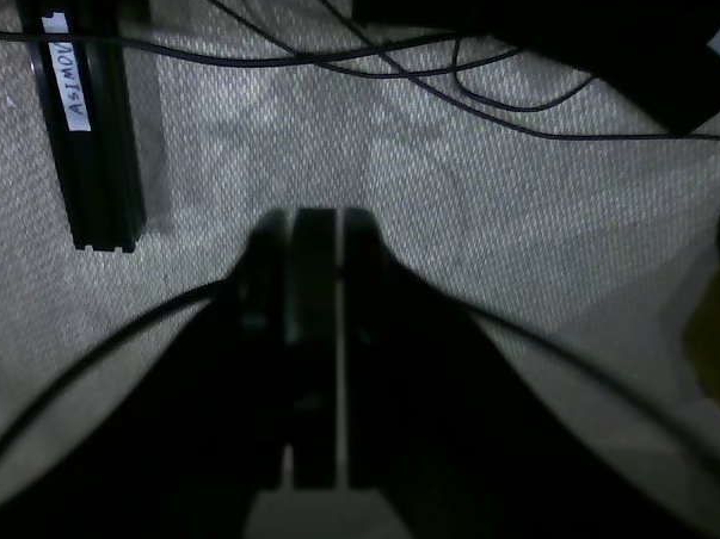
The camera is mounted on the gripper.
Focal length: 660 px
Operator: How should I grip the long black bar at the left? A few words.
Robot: Across its narrow width, gently
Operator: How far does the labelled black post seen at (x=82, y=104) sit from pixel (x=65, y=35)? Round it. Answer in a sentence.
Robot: The distance is about 6 cm.
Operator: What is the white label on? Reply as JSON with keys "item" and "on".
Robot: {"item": "white label", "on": "black post"}
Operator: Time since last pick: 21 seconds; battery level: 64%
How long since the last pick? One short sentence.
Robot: The last pick was 21 seconds ago.
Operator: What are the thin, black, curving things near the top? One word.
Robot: Cables
